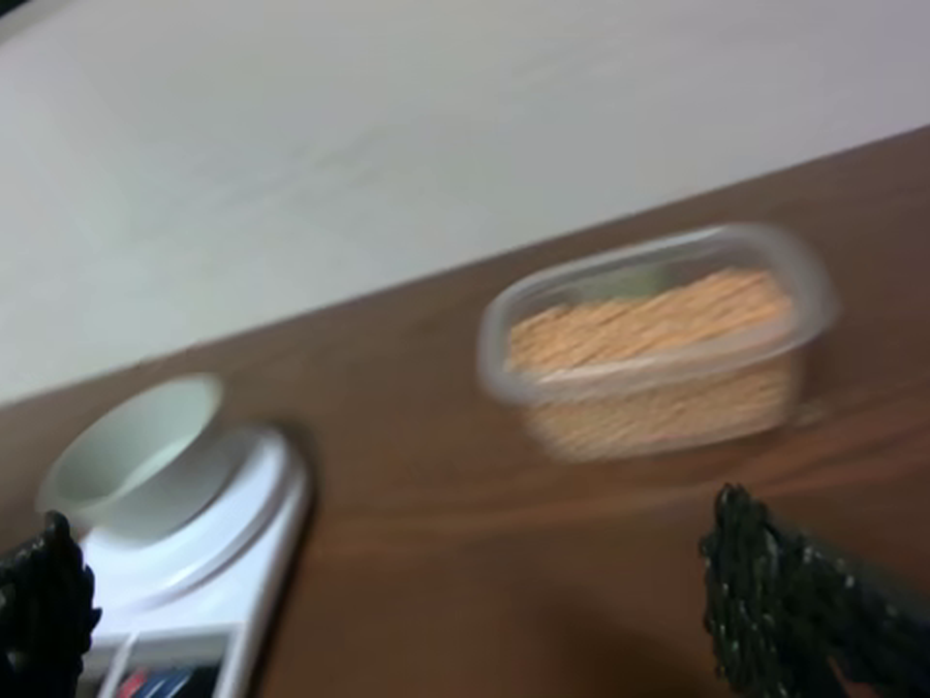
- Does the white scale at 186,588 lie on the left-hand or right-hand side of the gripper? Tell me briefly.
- Aligning the TCP with the white scale at 186,588 requires a shift to the left.
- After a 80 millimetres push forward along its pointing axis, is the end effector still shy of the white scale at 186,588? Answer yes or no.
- Yes.
